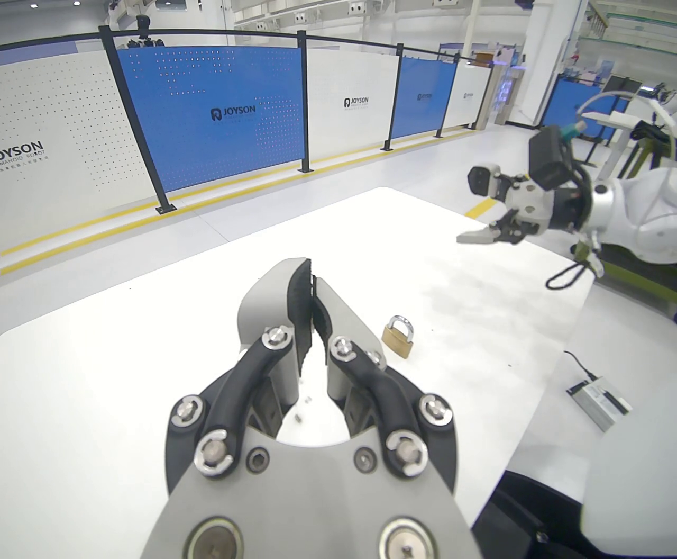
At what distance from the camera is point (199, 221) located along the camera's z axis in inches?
73.93

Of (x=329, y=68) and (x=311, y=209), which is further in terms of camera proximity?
(x=329, y=68)

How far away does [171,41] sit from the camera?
1.521 metres

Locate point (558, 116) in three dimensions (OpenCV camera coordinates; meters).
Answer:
(4.823, -3.350, 4.684)

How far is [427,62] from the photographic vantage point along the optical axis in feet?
10.175

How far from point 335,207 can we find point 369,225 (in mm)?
127

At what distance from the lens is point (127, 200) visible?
1838 mm

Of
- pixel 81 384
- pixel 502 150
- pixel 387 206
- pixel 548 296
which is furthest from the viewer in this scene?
pixel 502 150

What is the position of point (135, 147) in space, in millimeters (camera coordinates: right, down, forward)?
(-1295, -942, 1698)

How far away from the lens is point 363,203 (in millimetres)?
732

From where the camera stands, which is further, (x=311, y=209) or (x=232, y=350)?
(x=311, y=209)

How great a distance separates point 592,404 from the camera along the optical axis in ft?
2.682

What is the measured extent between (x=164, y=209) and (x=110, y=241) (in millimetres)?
482

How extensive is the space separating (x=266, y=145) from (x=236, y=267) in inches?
87.82

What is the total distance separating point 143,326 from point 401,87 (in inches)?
152.28

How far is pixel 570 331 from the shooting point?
1.291ft

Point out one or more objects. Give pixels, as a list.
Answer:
- small silver box [597,401]

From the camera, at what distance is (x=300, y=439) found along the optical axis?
278mm
